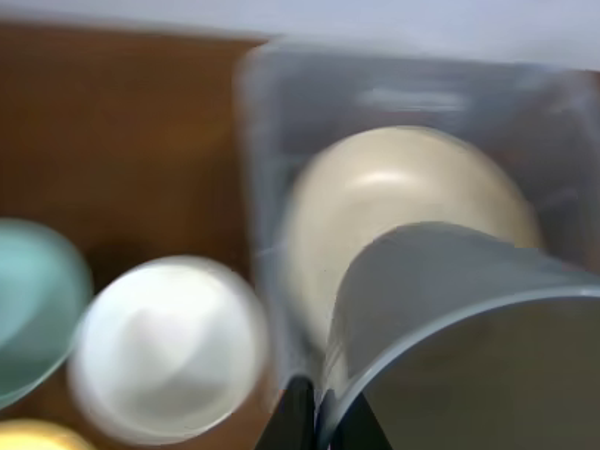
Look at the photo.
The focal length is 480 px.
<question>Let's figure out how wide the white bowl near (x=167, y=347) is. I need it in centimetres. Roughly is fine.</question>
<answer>15 cm</answer>
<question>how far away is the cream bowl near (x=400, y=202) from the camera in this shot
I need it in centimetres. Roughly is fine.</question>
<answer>42 cm</answer>
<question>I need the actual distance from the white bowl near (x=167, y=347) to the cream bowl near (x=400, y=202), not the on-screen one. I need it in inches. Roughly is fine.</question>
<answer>9 in</answer>
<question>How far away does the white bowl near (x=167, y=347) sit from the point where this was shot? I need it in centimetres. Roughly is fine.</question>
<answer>37 cm</answer>
